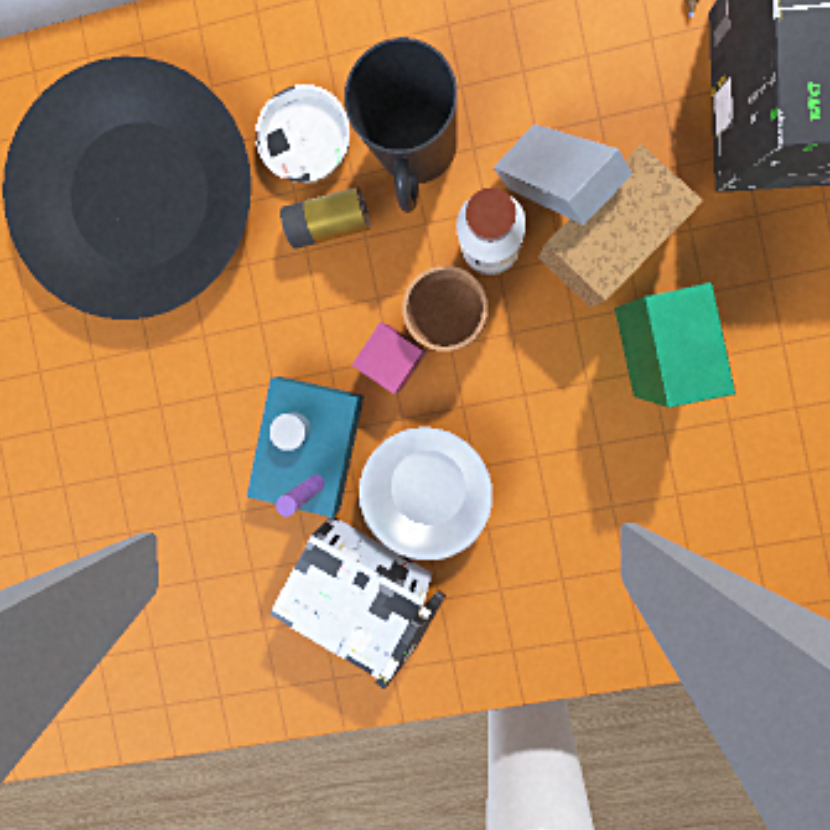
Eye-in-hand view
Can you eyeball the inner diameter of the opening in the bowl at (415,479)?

98 mm.

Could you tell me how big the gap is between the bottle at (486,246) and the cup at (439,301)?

9 mm.

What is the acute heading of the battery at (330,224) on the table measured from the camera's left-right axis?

13 degrees.

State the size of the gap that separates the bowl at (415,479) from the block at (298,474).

16 mm.

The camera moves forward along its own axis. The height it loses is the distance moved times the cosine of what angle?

10 degrees.

